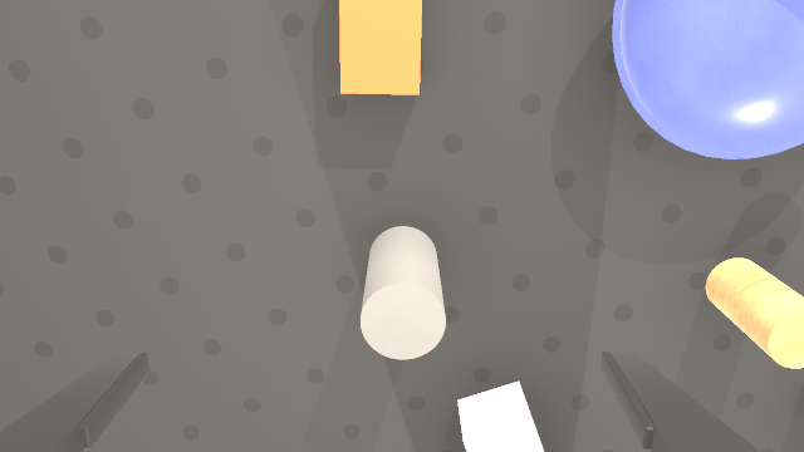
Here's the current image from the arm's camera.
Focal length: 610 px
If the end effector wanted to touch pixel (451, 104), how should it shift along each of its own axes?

Right by 0.026 m, up by 0.040 m, forward by 0.147 m.

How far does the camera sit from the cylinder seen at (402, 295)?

0.227 m.

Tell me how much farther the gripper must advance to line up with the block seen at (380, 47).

0.129 m.

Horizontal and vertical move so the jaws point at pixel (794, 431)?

Right by 0.211 m, down by 0.130 m.

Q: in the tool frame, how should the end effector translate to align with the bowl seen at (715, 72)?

Right by 0.137 m, up by 0.054 m.

